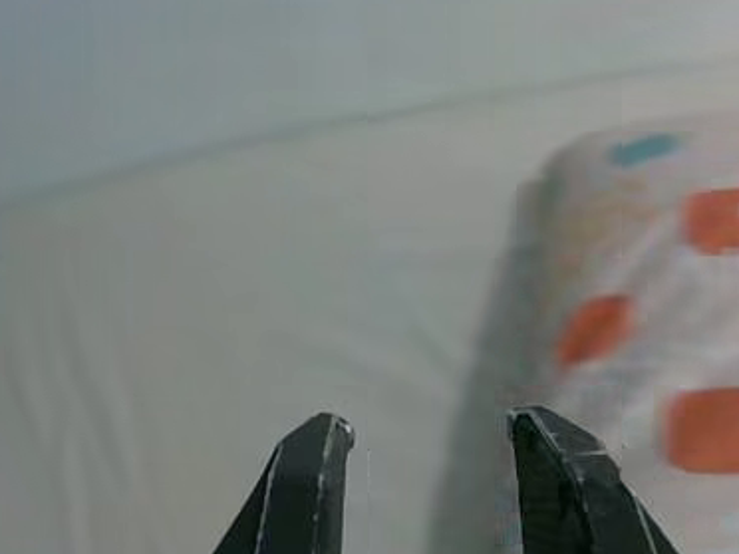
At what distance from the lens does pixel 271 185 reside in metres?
0.846

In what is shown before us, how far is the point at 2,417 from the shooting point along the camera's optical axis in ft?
2.053

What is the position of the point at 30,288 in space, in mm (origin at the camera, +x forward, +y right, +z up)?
(748, -309, -11)

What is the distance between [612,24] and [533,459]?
0.944 meters

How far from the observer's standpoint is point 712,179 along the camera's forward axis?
551 millimetres

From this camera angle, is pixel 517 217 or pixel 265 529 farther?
pixel 517 217

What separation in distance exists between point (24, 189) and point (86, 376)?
277 mm

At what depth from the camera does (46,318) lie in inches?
28.18

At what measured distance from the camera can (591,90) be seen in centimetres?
96.9

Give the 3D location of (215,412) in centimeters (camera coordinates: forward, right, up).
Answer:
(63.0, -12.0, -10.5)

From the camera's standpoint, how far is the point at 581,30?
0.944 m

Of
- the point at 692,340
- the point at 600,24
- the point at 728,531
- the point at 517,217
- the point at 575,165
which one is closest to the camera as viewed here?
the point at 728,531

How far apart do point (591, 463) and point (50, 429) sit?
60.1 cm

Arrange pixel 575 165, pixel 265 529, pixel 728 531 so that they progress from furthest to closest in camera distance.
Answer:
pixel 575 165
pixel 728 531
pixel 265 529

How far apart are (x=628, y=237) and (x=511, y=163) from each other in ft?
1.070

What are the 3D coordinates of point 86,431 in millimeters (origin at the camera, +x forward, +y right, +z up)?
(616, -216, -118)

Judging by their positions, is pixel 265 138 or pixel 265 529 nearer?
pixel 265 529

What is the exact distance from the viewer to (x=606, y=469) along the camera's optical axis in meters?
0.088

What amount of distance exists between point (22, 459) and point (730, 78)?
88.3 centimetres

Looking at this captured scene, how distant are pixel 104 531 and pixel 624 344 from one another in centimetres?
36.8

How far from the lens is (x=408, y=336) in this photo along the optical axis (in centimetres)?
69.2

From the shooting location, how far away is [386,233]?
0.790 meters

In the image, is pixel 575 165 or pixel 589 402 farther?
pixel 575 165
